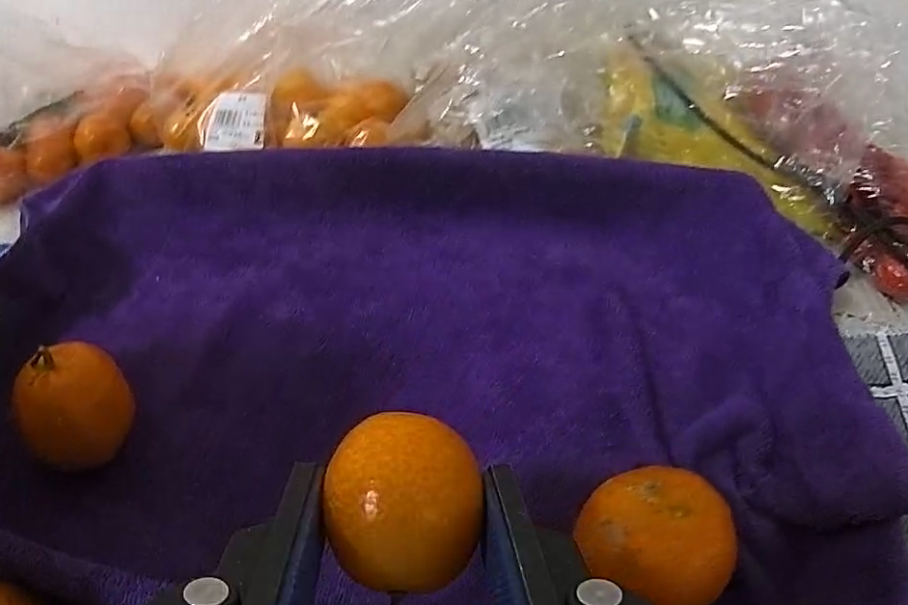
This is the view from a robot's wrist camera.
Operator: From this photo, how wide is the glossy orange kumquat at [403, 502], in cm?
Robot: ~3.0 cm
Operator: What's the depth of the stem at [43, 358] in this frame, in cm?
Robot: ~16.9 cm
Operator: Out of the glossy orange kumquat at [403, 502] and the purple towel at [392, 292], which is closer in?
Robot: the glossy orange kumquat
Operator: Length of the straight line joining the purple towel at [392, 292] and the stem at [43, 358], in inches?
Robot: ~5.2 in
